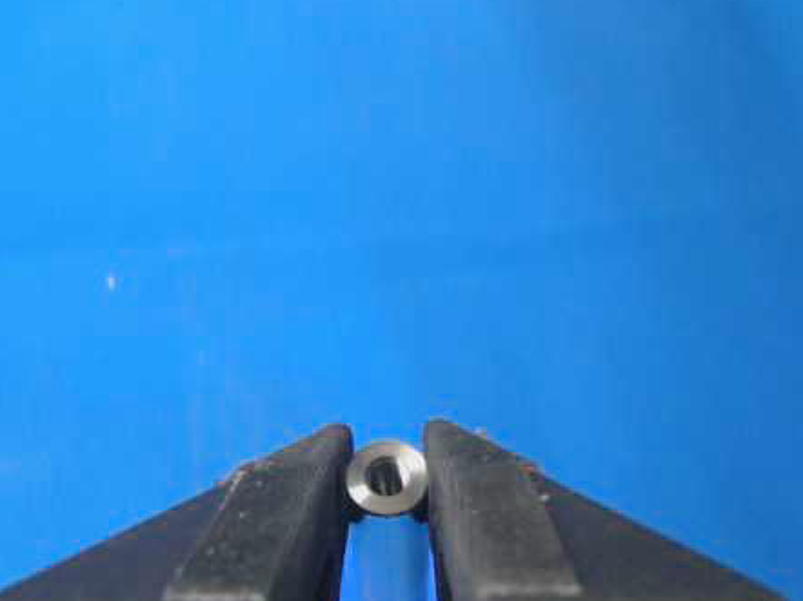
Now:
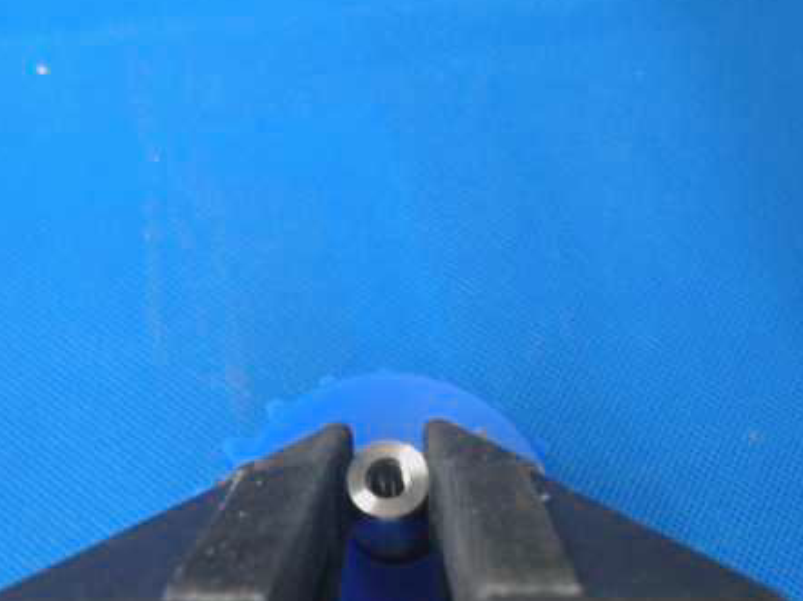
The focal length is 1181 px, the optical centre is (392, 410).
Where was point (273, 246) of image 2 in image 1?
[297, 436]
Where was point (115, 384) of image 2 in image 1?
hidden
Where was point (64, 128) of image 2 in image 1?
[128, 332]
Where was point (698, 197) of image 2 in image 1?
[648, 401]
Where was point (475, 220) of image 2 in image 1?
[463, 418]
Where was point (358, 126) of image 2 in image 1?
[370, 335]
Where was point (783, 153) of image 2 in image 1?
[720, 365]
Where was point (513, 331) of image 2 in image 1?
hidden
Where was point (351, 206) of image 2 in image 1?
[362, 403]
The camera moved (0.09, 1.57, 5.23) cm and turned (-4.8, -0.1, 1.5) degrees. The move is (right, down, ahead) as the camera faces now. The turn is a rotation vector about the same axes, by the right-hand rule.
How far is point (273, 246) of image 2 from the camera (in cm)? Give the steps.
In image 1: (297, 436)
Lens distortion: small
Without the rotation = (297, 436) rotated by (4.8, 0.1, -1.5) degrees = (298, 339)
Disparity in y = 339 - 246 = 93 px
Pixels from centre = 339 - 410 = -71 px
Depth = (focal length · move down - pixels from centre · move ahead) / disparity = (1181 · 1.57 - (-71) · 5.23) / 93 = (1854.17 - (-371.33)) / 93 = 2225.5 / 93 = 23.9 cm
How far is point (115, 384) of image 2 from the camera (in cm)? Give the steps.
In image 1: hidden, so can't triangulate
Estimated depth ≈ 22.3 cm
